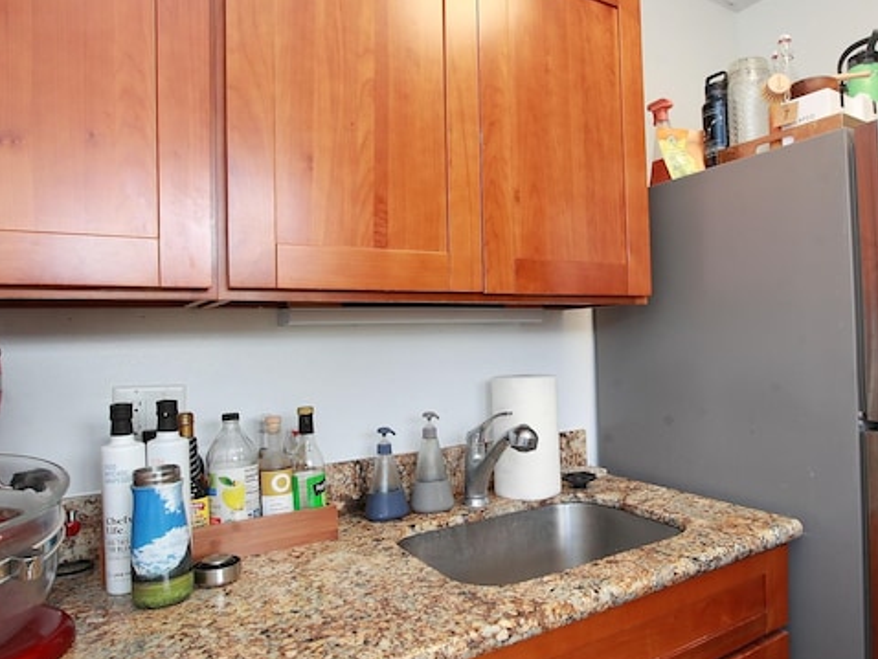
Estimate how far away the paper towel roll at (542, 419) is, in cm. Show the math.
Edge pixels: (522, 375), (528, 501)
True size ≈ 31.3 cm
Size in pixels = √((528 − 522)² + (501 − 375)²) = 126 px
Focal length ≈ 590 px
Depth = focal length × true size ÷ size in pixels = 590 × 31.3 ÷ 126 = 146.6 cm
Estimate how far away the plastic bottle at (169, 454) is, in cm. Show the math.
Edge pixels: (177, 401), (185, 514)
True size ≈ 19.5 cm
Size in pixels = √((185 − 177)² + (514 − 401)²) = 113 px
Depth = focal length × true size ÷ size in pixels = 590 × 19.5 ÷ 113 = 101.8 cm
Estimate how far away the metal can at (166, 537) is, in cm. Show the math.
Edge pixels: (157, 465), (163, 608)
True size ≈ 21.7 cm
Size in pixels = √((163 − 157)² + (608 − 465)²) = 143 px
Depth = focal length × true size ÷ size in pixels = 590 × 21.7 ÷ 143 = 89.5 cm
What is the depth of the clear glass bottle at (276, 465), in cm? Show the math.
Edge pixels: (273, 414), (278, 515)
True size ≈ 20.1 cm
Size in pixels = √((278 − 273)² + (515 − 414)²) = 101 px
Depth = focal length × true size ÷ size in pixels = 590 × 20.1 ÷ 101 = 117.4 cm
